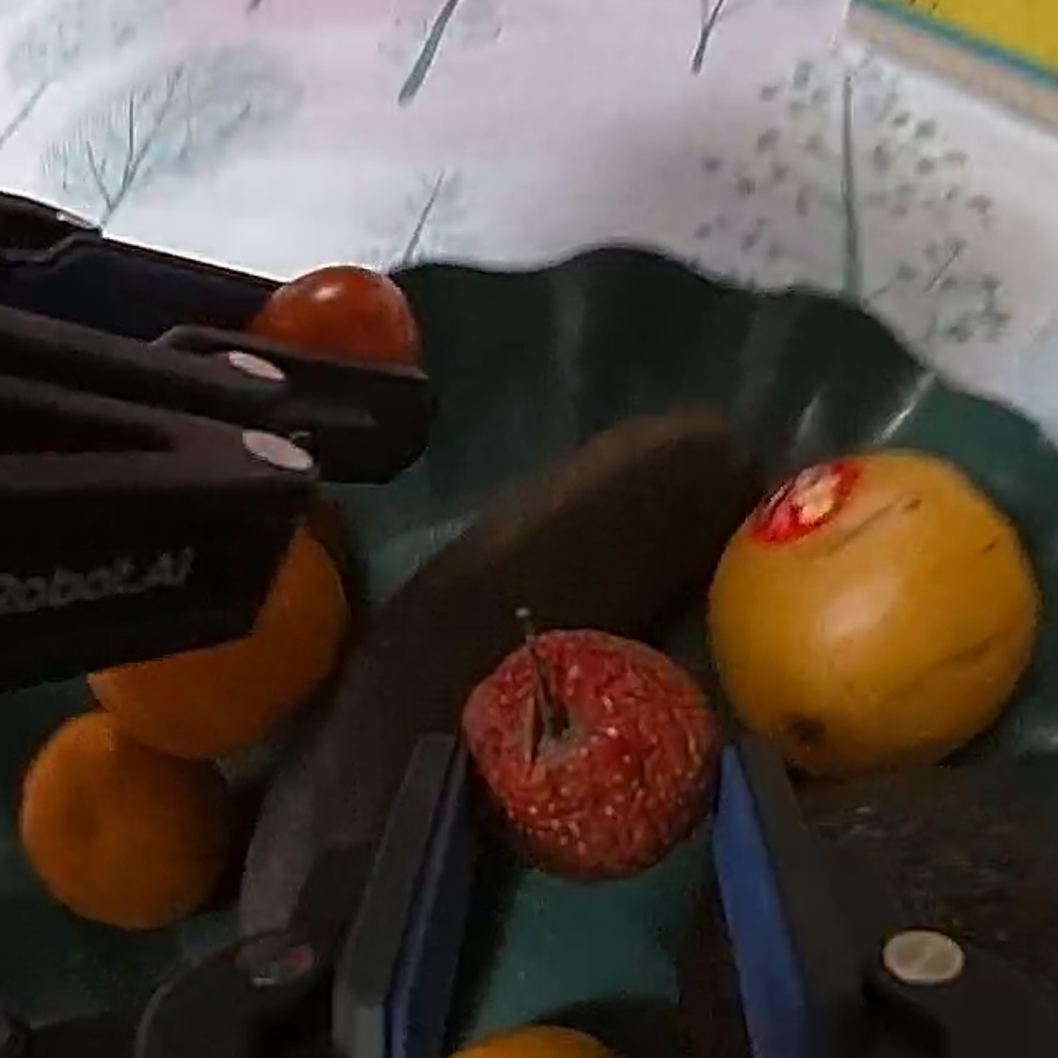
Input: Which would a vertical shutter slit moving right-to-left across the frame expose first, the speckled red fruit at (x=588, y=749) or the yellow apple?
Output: the yellow apple
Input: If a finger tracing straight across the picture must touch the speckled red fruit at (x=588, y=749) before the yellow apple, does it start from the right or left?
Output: left
